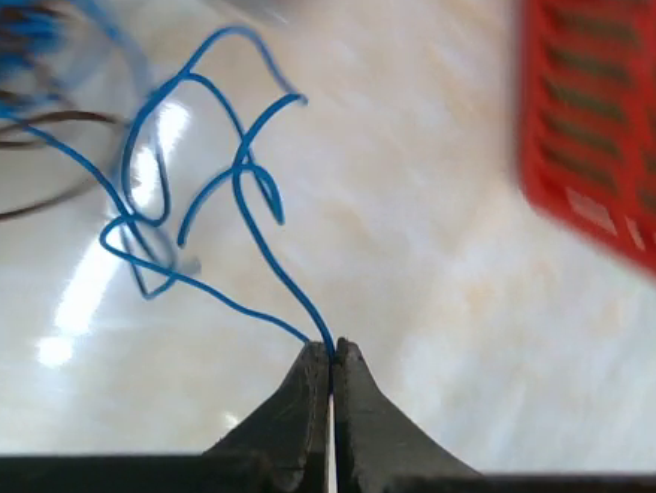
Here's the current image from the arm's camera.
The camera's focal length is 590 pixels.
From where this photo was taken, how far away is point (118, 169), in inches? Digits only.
7.0
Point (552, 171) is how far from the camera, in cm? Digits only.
25.7
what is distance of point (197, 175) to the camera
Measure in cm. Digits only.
19.4
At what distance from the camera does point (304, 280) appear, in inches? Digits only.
9.4
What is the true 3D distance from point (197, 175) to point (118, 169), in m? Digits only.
0.026
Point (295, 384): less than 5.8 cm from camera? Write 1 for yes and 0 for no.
0
